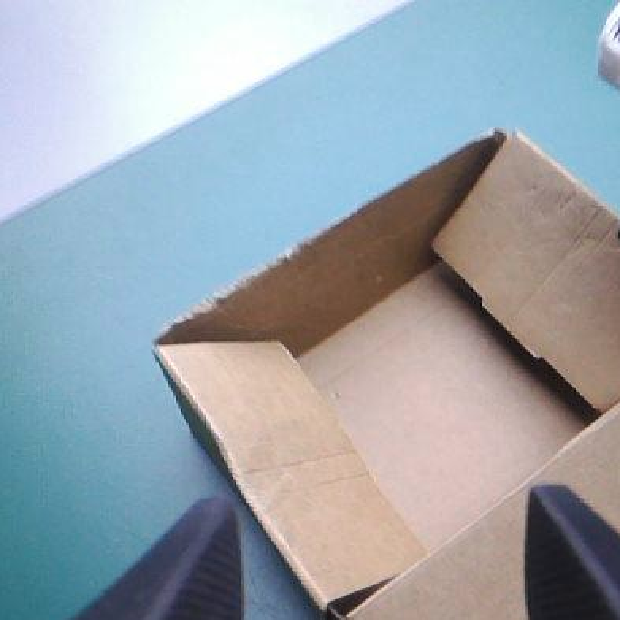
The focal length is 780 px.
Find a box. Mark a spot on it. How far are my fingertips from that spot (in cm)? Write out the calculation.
Where the fingertips would meet: at (382, 547), depth ≈ 12.0 cm
Box: at (381, 381), depth ≈ 55.1 cm
Ahead = object depth - fingertip depth = 55.1 - 12.0 = 43.1 cm
Right of the fingertips ≈ 0.5 cm
Down from the fingertips ≈ -0.3 cm
Distance = √(ahead² + right² + down²) = √(43.1² + 0.5² + (-0.3)²) = 43.1 cm
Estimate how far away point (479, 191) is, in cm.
51.5
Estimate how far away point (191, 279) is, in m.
0.611
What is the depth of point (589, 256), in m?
0.472
